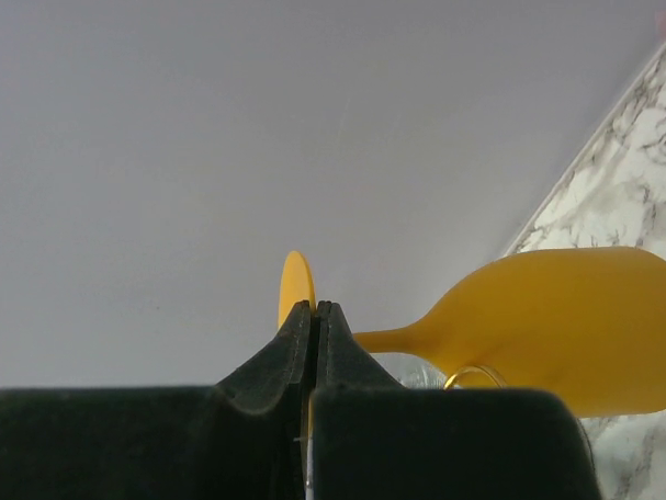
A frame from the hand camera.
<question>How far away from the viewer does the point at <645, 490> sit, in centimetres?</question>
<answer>41.3 centimetres</answer>
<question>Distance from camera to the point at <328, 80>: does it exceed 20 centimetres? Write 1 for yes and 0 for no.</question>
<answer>1</answer>
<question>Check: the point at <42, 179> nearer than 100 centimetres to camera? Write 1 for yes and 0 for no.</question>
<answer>1</answer>
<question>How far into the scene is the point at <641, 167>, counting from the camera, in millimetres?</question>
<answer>441 millimetres</answer>
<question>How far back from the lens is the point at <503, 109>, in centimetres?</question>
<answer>47.2 centimetres</answer>
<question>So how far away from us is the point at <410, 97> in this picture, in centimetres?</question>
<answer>44.9 centimetres</answer>
